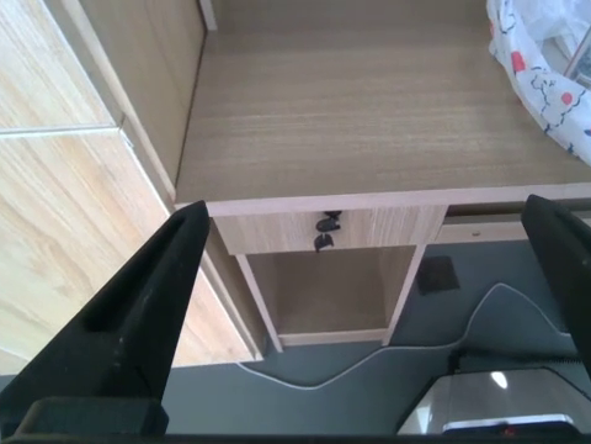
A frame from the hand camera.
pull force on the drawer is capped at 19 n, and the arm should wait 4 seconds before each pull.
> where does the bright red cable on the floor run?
the cable's pale grey, not red
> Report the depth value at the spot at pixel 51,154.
38.0cm
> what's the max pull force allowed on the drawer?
the pull force is capped at 19 n.
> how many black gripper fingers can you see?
two
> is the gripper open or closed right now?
it's open, with its fingers spread wide apart.
